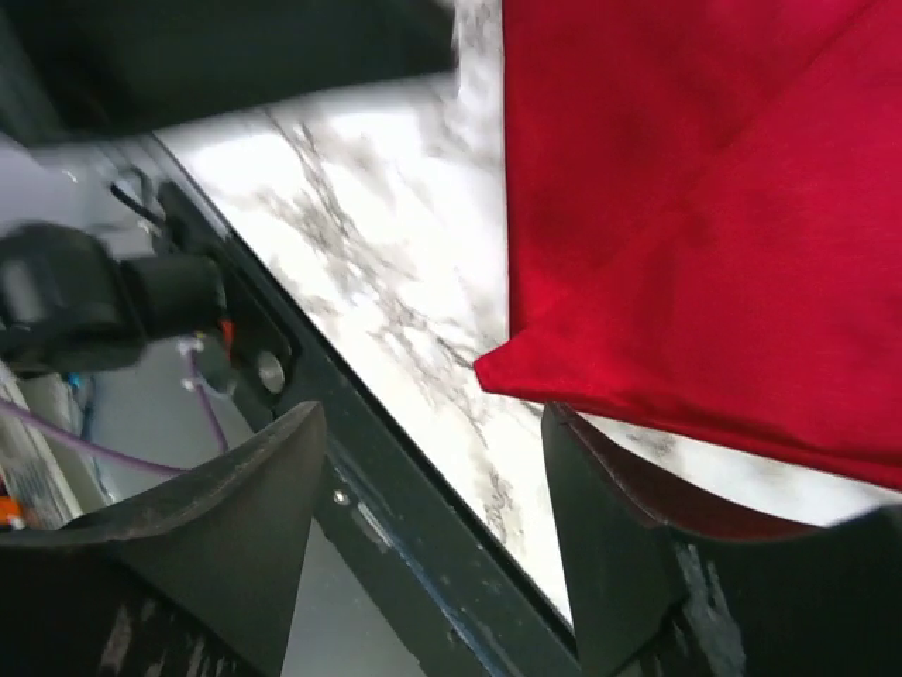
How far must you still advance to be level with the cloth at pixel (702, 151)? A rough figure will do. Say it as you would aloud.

Nine centimetres

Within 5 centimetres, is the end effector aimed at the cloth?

No

